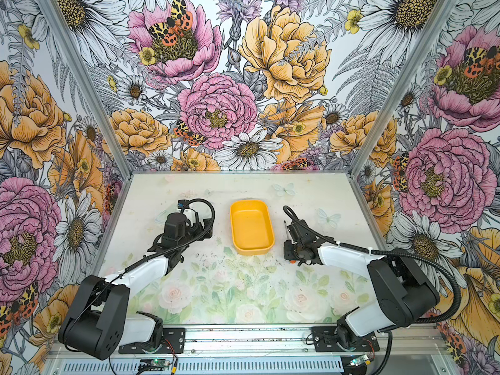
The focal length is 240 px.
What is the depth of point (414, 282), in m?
0.48
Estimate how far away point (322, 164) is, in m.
1.26
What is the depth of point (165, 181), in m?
1.20
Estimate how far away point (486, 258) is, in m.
0.63
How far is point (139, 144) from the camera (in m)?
1.15
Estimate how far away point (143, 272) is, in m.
0.54
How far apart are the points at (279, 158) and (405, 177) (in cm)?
53.6
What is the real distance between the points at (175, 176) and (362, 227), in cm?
91.9
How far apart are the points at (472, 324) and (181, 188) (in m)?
1.13
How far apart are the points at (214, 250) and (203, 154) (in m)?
0.50
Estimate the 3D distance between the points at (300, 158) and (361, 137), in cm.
29.2
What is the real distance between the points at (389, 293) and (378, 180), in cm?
76.1
